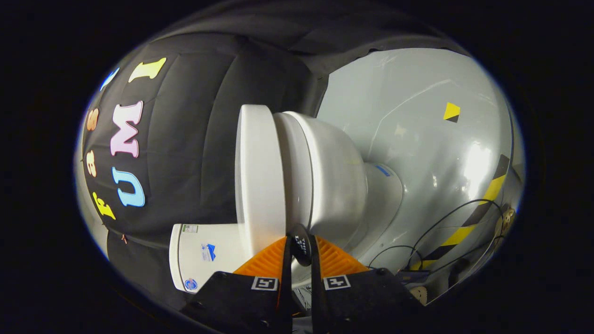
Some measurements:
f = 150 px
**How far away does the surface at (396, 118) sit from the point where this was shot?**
About 36.6 centimeters

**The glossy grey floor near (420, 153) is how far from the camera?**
About 29.4 centimeters

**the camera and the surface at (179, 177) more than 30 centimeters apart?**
Yes

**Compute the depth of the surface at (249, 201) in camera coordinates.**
About 11.5 centimeters

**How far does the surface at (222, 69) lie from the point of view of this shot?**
About 54.8 centimeters

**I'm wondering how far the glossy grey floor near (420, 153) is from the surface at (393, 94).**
About 23.9 centimeters

